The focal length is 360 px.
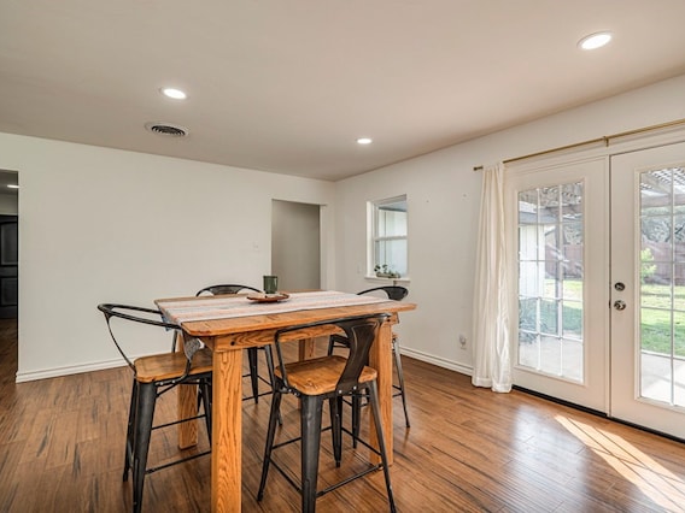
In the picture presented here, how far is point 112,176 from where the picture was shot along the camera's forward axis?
13.4 ft

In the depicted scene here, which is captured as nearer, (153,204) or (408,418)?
(408,418)

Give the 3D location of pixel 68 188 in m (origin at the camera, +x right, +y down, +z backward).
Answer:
(-2.84, -0.71, -3.86)

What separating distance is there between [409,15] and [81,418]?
11.4 ft

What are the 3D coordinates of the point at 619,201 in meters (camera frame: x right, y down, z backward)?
(2.03, -0.40, -2.59)

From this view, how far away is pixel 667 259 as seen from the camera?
7.78 feet

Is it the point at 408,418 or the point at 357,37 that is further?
the point at 408,418

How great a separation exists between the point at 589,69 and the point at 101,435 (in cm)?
401

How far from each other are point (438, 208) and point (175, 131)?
9.12ft

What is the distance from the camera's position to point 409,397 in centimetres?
308

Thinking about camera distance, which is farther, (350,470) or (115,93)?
(115,93)

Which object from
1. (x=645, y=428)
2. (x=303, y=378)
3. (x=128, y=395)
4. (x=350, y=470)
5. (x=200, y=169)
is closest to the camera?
(x=303, y=378)

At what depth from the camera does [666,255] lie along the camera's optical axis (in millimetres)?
2378

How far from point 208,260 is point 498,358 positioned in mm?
3512

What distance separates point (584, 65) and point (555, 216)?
1193 millimetres

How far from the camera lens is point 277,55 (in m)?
2.16

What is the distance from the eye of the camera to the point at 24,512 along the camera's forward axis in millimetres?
1765

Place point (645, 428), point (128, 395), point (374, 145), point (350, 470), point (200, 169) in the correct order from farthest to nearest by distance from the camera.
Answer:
point (200, 169), point (374, 145), point (128, 395), point (645, 428), point (350, 470)

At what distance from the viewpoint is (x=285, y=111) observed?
299 centimetres

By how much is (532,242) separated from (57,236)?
4651 millimetres

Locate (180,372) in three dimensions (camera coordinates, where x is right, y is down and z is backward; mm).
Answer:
(-793, 571, -1807)

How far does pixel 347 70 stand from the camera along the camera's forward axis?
2.32m

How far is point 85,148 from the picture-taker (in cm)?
393
